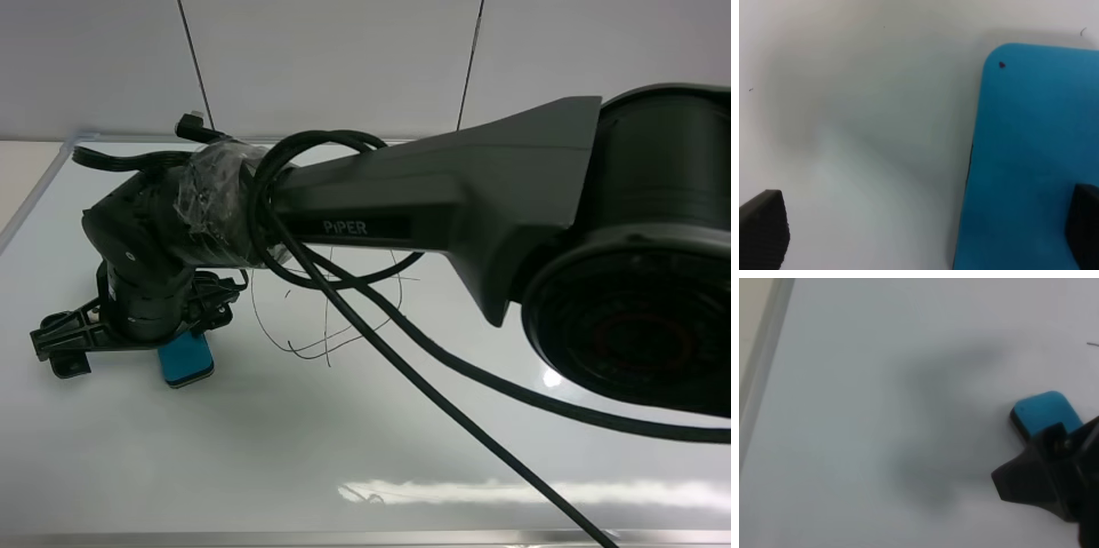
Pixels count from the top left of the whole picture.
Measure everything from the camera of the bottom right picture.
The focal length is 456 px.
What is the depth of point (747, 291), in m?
0.469
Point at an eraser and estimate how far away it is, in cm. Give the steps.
Position in the image: (1045, 415)
Edge pixels: (1014, 424), (1072, 408)
Size in the image = √((1072 − 1014)² + (424 − 408)²) = 60 px
Physical size ≈ 4.6 cm
Distance = focal length × physical size / size in the image = 456 × 4.6 / 60 = 35.0 cm
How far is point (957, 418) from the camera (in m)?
0.383
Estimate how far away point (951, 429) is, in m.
0.376
